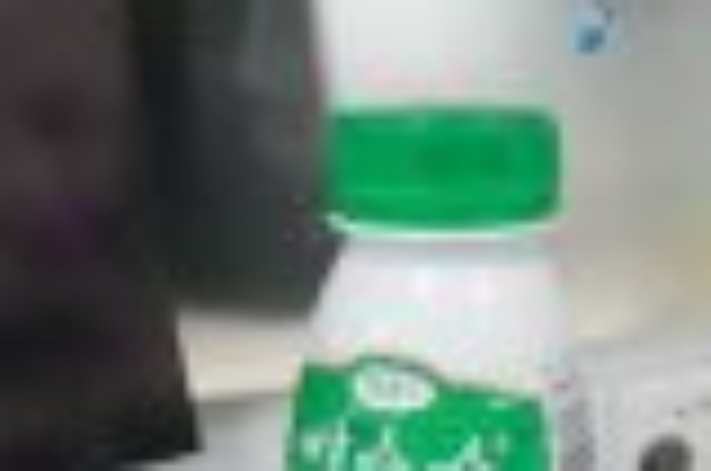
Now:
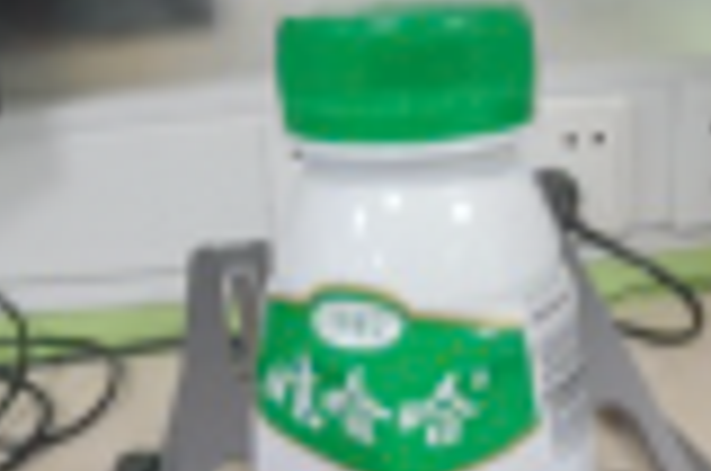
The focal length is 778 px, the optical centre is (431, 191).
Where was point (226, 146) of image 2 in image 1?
hidden
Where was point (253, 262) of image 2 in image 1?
out of view
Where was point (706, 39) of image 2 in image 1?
out of view
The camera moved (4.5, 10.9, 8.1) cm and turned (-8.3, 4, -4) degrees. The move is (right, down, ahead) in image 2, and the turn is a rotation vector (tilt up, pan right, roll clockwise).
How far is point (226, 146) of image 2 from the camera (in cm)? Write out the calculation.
In image 1: hidden, so can't triangulate
Estimated depth ≈ 40.0 cm
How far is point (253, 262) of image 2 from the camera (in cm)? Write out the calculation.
In image 1: out of view, so can't triangulate
Estimated depth ≈ 35.3 cm
